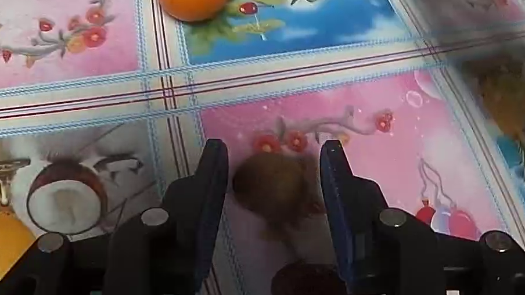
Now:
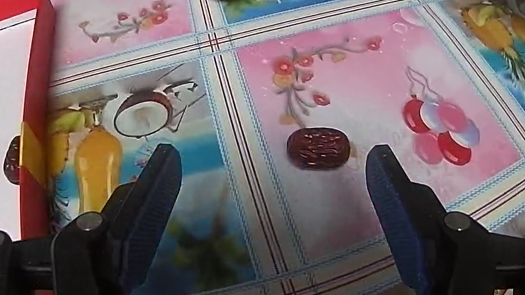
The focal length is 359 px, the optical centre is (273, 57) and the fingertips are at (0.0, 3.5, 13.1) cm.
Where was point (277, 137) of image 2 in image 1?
[254, 259]
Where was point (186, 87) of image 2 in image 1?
[127, 166]
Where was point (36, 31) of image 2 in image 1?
out of view
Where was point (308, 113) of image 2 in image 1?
[297, 226]
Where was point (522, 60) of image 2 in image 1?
out of view
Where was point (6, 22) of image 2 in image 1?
out of view
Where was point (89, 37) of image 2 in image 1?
out of view
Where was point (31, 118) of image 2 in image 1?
out of view
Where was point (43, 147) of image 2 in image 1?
out of view
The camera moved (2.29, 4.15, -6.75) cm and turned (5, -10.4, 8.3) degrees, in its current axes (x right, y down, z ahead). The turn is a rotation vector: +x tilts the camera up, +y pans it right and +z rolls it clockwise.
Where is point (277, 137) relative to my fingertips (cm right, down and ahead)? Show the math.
In image 1: (254, 259)
Lens distortion: too large to triangulate
Depth ≈ 17.3 cm
Right of the camera = (x - centre x) * depth / focal length = (277 - 273) * 17.3 / 359 = 0.2 cm
Down from the camera = (y - centre y) * depth / focal length = (137 - 57) * 17.3 / 359 = 3.9 cm
Offset = (right, down, depth) - fingertips = (0.2, 3.9, 17.3) - (0.0, 3.5, 13.1) = (0.2, 0.4, 4.2) cm
Between the fingers? no
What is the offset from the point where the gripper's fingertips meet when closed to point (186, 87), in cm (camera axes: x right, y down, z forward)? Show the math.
In image 1: (127, 166)
Lens distortion: large, but it mostly cancels out here
Without the rotation = (127, 166) rotated by (-5, 10.4, -8.3) degrees = (214, 210)
Parallax in y = 210 - 87 = 123 px
Pixels from centre = 210 - 57 = 153 px
Depth = (focal length * move down - pixels from centre * move ahead) / parallax = (359 * 4.15 - 153 * (-6.75)) / 123 = (1489.85 - (-1032.75)) / 123 = 2522.6 / 123 = 20.5 cm
Right of the camera ≈ -5.1 cm
Down from the camera ≈ 1.8 cm
Offset = (right, down, depth) - fingertips = (-5.1, 1.8, 20.5) - (0.0, 3.5, 13.1) = (-5.1, -1.7, 7.4) cm
Between the fingers? no
